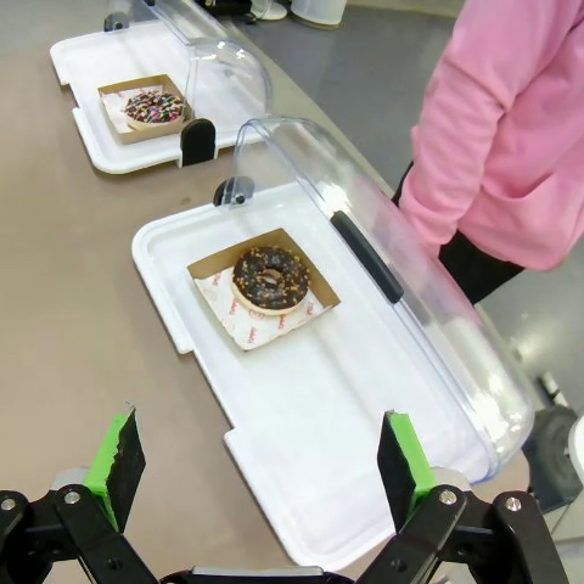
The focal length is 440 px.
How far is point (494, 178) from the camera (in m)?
0.48
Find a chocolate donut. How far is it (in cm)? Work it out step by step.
Position in the image: (270, 279)
Opposite edges: (232, 281), (308, 281)
Size in pixels = 308 - 232 = 76 px
Actual size ~ 9.1 cm
Distance = focal length * actual size / size in pixels = 440 * 9.1 / 76 = 52.7 cm
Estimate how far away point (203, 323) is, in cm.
50.8
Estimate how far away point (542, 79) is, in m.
0.36
